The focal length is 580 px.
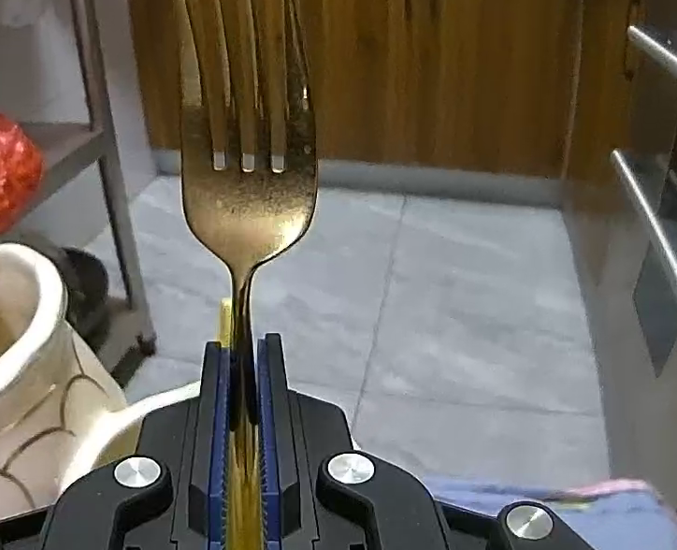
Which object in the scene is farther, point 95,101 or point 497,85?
point 497,85

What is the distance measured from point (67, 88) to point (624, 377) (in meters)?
1.304

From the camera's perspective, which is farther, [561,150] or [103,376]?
[561,150]

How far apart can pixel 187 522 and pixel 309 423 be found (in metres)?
0.029

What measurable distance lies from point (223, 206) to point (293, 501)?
0.087m

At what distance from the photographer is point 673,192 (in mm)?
701

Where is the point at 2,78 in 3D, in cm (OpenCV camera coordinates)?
(-66.9, -39.1, 96.5)

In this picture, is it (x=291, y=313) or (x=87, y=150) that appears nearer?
(x=87, y=150)

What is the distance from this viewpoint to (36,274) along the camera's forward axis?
151 mm

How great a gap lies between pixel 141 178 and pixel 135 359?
78.7 centimetres

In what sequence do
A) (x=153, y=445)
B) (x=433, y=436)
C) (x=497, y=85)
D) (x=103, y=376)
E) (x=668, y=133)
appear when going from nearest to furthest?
(x=153, y=445) < (x=103, y=376) < (x=668, y=133) < (x=433, y=436) < (x=497, y=85)

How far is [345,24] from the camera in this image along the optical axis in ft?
4.389

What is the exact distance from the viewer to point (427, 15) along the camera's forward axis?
1286 millimetres

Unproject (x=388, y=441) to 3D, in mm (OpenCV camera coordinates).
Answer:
(88, 275, 923)

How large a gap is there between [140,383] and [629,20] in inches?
43.61

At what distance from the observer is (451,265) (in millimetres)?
1323

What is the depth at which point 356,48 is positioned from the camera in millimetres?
1366

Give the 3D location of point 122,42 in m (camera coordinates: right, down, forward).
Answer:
(-0.586, -0.642, 1.420)

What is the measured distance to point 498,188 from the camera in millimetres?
1514

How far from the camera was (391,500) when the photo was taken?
7.6 centimetres

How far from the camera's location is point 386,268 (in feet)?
4.310

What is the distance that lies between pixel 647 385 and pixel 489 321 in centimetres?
45.2

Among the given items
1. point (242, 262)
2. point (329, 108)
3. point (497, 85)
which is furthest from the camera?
point (329, 108)
